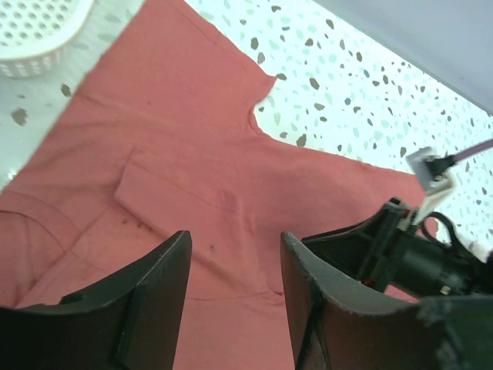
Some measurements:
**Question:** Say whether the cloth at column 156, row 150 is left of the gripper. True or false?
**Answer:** True.

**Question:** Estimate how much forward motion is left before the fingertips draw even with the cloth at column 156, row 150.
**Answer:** 180 mm.

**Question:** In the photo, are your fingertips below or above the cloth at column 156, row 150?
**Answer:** Below.

